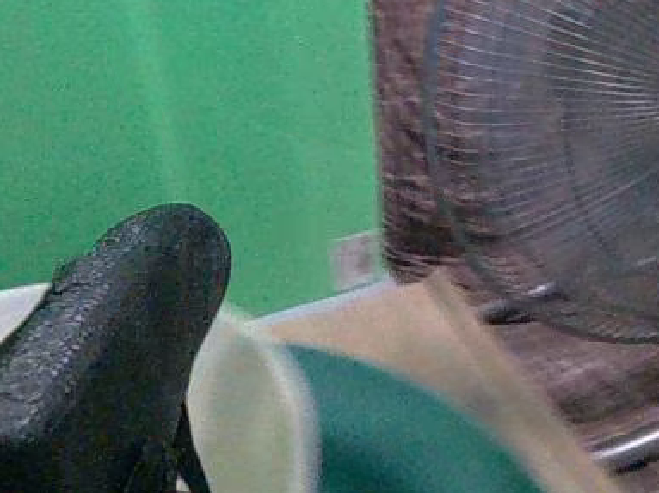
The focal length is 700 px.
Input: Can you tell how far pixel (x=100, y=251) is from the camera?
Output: 8.3 cm
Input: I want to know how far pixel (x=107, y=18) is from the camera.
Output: 23.5 cm
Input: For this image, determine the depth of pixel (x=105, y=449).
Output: 7.0 cm
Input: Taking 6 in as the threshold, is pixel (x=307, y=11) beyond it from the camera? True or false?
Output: True
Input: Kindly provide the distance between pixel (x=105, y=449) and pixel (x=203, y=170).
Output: 21.2 cm
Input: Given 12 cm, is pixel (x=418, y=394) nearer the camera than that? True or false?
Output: False
